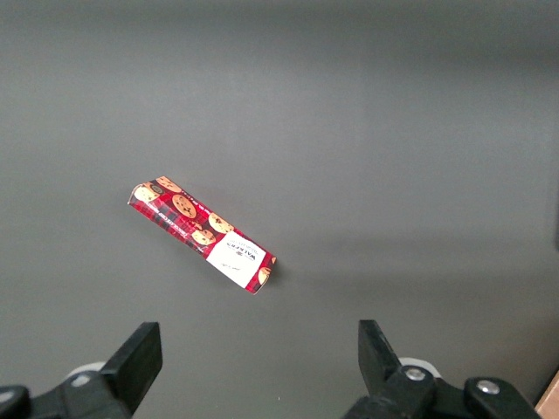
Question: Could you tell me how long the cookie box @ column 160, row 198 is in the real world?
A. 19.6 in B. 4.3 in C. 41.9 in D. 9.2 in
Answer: D

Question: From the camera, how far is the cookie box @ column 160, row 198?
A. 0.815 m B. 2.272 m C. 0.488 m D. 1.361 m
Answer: C

